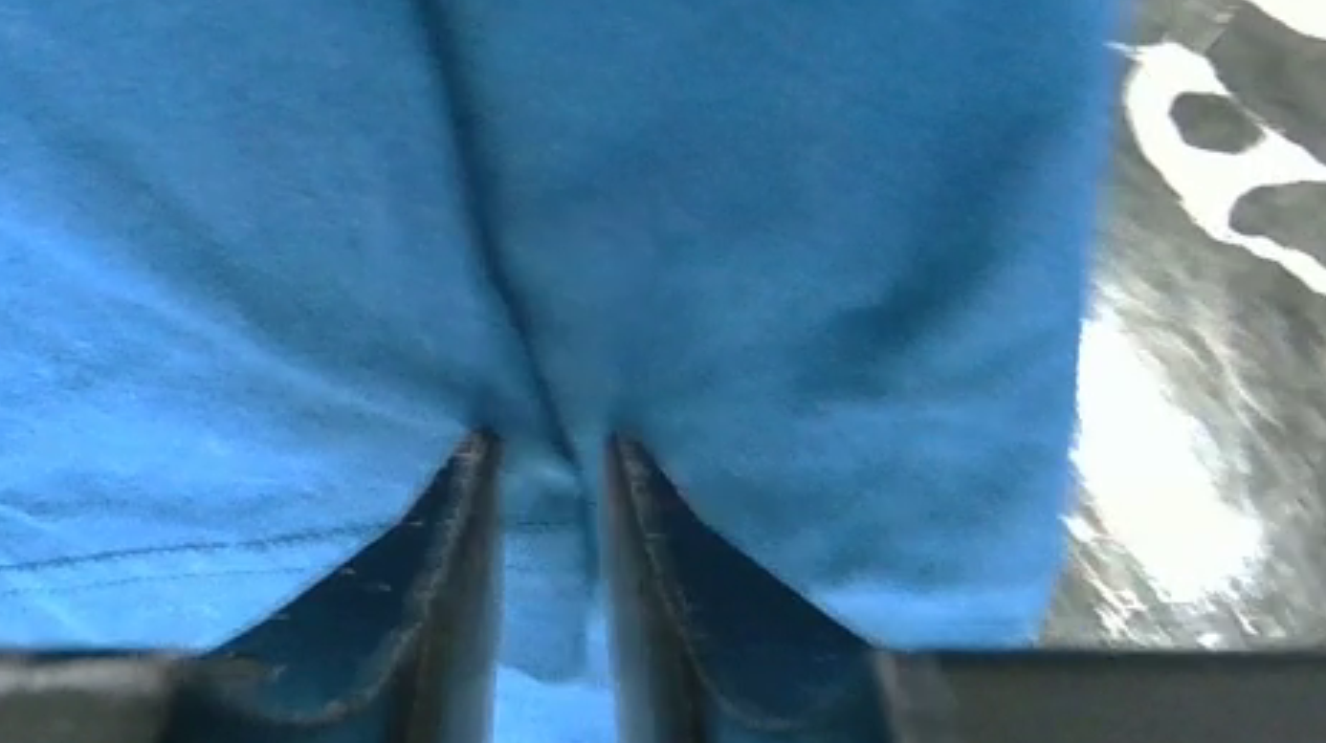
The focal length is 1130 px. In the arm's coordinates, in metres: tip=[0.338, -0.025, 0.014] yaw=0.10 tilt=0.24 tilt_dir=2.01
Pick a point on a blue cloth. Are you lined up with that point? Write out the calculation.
Blue cloth: pixel (222, 61)
Spot straight below the gripper: (551, 447)
Offset right in the picture: about -0.034 m
Offset up in the picture: about 0.056 m
Picture right, in the arm's axes = (cos(yaw), sin(yaw)) = (cos(0.10), sin(0.10)) = (0.995, 0.100)
Picture up, in the arm's axes = (-sin(yaw), cos(yaw)) = (-0.100, 0.995)
Move = offset right * picture right + offset up * picture up = -0.034 * (0.995, 0.100) + 0.056 * (-0.100, 0.995) = (-0.039, 0.052) m
Goal = tip + move = (0.338, -0.025) + (-0.039, 0.052) = (0.299, 0.027) m
Length of the move = sqrt((-0.039)^2 + 0.052^2) = 0.065 m
Lined up (within 0.02 m)? 0.065 >= 0.02, so no
